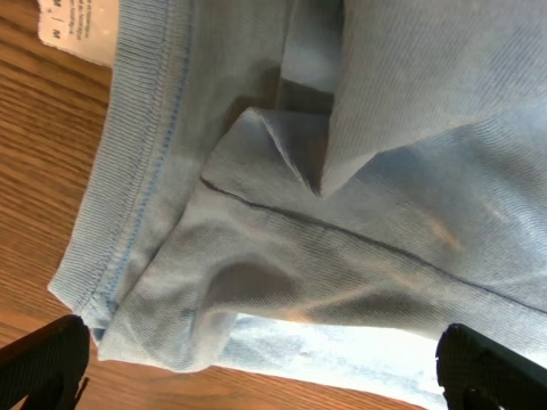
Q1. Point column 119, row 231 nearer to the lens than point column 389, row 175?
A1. no

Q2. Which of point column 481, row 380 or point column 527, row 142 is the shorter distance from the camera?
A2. point column 481, row 380

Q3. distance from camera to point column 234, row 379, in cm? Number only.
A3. 19.1

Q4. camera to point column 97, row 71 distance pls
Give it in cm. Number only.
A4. 11.2

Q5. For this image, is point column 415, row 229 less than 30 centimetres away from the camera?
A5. yes

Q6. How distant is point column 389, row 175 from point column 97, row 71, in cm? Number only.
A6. 9.7

